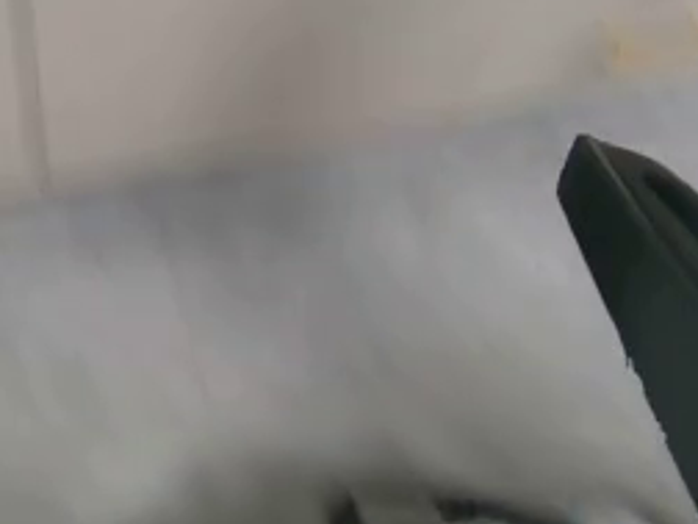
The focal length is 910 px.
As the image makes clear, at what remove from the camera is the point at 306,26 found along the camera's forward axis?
2.484 ft

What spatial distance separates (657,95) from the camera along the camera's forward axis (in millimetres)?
1251

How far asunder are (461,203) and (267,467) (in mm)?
386

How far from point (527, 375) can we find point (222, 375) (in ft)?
1.061

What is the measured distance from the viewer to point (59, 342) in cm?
89.9

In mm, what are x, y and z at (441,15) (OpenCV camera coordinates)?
(77, -217, 817)

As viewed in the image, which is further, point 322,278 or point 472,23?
point 322,278

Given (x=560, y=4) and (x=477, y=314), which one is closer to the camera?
(x=560, y=4)

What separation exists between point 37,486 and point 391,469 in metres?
0.349

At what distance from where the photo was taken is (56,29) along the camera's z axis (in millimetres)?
645

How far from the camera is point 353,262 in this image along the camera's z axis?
1.021 meters

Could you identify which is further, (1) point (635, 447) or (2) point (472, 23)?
(1) point (635, 447)

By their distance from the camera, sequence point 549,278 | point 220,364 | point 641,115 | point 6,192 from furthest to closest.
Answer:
point 641,115
point 549,278
point 220,364
point 6,192

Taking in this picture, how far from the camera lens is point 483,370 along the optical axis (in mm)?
1007

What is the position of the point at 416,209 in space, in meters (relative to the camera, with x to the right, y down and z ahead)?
(0.071, -0.061, 1.069)

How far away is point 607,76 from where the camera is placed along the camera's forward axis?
3.419ft

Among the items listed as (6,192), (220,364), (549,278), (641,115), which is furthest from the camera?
(641,115)

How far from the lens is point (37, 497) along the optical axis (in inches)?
32.89

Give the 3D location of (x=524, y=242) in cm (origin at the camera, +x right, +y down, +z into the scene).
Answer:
(19.1, -2.4, 109.0)

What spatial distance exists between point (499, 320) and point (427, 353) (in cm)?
9.5

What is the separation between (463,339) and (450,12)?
0.363m

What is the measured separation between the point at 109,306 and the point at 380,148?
14.79 inches

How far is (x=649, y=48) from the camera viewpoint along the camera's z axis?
1010mm
